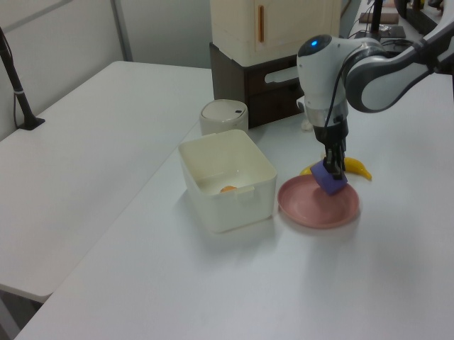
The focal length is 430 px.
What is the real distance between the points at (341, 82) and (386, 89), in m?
0.128
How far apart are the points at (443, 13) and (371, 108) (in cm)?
20.1
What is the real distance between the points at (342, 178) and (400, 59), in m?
0.361
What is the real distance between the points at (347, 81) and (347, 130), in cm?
17.8
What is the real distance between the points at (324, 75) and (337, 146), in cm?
20.4
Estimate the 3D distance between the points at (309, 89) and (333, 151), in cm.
17.2
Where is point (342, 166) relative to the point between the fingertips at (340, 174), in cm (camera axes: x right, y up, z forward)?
0.7, 1.9, -0.2
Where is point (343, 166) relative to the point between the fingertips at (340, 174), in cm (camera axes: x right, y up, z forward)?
0.8, 1.9, -0.3
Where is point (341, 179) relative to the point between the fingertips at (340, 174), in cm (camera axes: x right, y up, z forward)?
-0.1, -1.2, -1.9
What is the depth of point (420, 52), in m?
0.749
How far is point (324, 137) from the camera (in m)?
0.960
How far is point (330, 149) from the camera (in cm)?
98.0
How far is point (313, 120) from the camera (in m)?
0.937
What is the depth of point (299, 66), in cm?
86.5
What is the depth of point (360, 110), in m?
0.823
